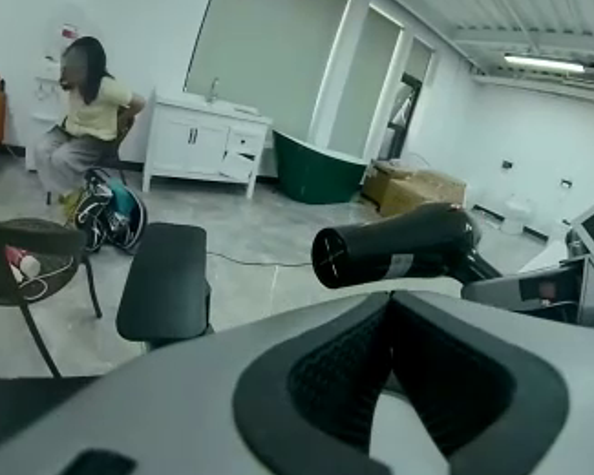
Between the point at (503, 178) and the point at (371, 8), the nearer to the camera turns out to be the point at (371, 8).
In camera coordinates, the point at (269, 302) has a depth of 1.56 m.
Checking the point at (450, 287) against the point at (571, 211), the farther from the camera turns out to be the point at (571, 211).
The depth of the point at (309, 0) is 2.38 m.
Along the camera's viewing axis, the point at (487, 13) is 2.08 m out.
Measured point to point, the point at (309, 0) and the point at (450, 287) are 3.28 m apart.
